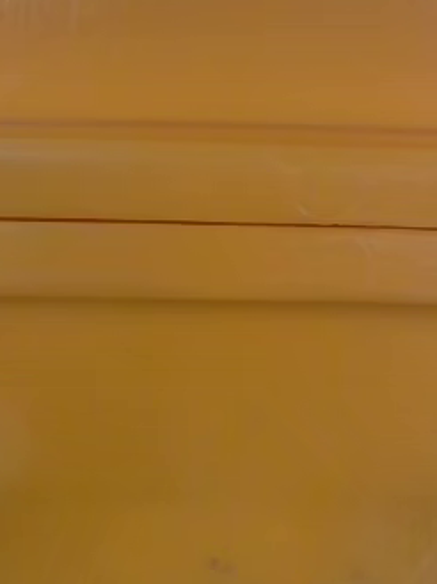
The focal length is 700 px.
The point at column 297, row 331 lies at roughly 21.0 cm from the camera.
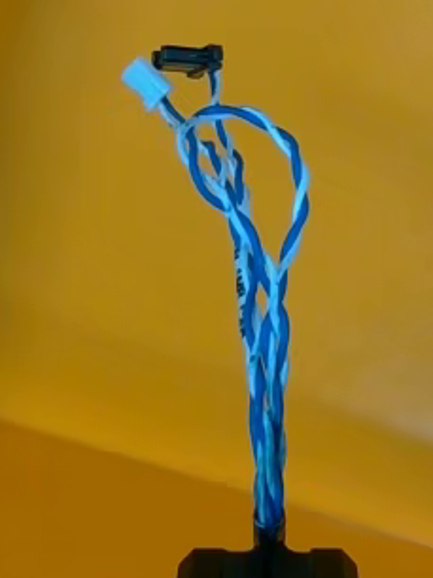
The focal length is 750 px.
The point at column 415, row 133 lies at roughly 21.8 cm from the camera.
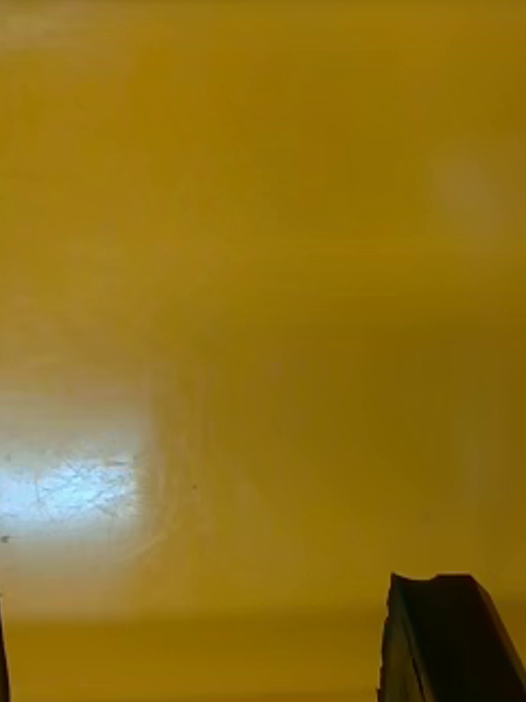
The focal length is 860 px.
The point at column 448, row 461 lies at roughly 30.1 cm from the camera.
